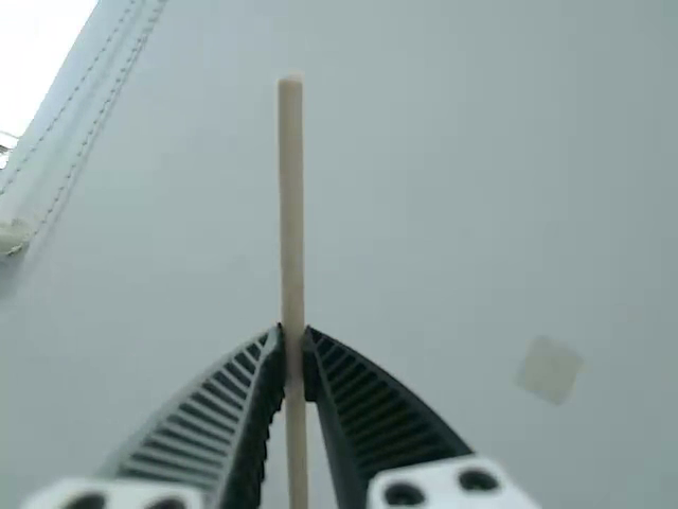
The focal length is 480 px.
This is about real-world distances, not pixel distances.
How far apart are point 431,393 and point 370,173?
0.223 metres

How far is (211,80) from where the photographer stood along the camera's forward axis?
450 mm

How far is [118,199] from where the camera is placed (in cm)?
43.8

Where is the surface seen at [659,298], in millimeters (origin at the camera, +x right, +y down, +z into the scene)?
(338, 48, 494)

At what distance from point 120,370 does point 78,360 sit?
0.038 m

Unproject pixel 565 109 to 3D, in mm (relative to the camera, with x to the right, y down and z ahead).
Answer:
(237, -142, 487)

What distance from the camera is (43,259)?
433 mm

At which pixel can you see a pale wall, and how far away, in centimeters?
[477,160], 47.8 centimeters

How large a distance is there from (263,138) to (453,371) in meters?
0.292

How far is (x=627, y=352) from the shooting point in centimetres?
49.2

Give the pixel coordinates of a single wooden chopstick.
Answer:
(291, 212)

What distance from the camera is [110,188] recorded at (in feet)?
1.436

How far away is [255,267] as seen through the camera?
1.484 feet

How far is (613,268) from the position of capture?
49.0 centimetres

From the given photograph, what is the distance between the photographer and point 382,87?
47.3cm

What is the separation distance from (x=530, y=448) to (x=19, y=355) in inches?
19.41
